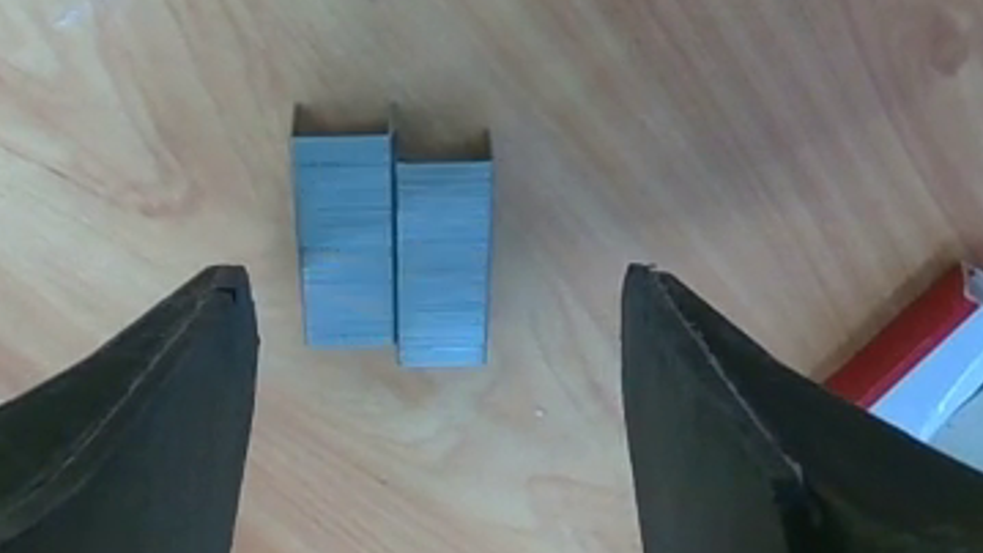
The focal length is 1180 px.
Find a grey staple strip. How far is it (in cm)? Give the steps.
Location: (340, 165)
Opposite edges: (299, 240), (392, 240)
Span in pixels = 392 - 299 = 93 px
Physical span ≈ 1.2 cm
Distance from the camera = focal length · physical span / span in pixels = 1180 · 1.2 / 93 = 15.2 cm
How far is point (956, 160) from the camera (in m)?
0.16
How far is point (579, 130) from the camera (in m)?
0.15
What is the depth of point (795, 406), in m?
0.10
